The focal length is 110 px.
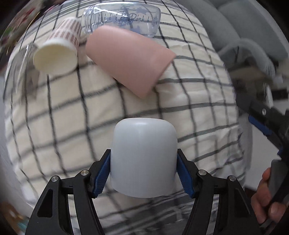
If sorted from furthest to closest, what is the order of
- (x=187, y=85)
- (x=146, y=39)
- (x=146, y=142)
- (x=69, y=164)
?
(x=187, y=85)
(x=69, y=164)
(x=146, y=39)
(x=146, y=142)

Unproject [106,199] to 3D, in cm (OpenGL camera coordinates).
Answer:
(-6.1, -12.9, -14.7)

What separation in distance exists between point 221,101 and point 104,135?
25.2 centimetres

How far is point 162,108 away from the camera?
171 mm

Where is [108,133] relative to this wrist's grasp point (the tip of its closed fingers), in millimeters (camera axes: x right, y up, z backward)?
(-48, 20, -22)

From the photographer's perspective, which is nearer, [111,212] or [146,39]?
[146,39]

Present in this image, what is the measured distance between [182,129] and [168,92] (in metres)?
0.066

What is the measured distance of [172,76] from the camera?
177 millimetres

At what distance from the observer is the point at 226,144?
21.0 centimetres

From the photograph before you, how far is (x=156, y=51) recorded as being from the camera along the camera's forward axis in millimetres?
103

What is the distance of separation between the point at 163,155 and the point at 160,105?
10.0cm

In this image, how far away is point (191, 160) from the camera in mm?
184

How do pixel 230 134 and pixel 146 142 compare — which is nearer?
pixel 146 142

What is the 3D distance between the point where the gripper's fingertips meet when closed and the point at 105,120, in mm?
68

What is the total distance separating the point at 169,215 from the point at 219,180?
20.4cm

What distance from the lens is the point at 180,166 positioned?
89 mm

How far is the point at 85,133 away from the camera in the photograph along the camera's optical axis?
0.473ft

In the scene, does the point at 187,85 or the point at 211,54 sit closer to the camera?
the point at 187,85

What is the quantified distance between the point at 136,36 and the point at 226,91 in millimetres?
246

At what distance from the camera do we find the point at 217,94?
204 mm

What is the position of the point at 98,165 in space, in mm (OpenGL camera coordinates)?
(-37, -36, -82)

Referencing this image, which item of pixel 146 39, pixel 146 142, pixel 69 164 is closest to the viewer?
pixel 146 142

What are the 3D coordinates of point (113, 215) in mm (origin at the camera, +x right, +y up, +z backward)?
(-54, -170, -147)

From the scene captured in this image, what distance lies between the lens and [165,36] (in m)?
0.177

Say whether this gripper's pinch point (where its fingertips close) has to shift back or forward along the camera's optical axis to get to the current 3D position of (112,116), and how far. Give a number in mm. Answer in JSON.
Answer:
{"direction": "forward", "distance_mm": 23}

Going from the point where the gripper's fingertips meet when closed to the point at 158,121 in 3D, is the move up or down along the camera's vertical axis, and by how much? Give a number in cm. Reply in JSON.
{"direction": "up", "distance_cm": 3.6}

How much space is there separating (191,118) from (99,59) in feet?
0.566
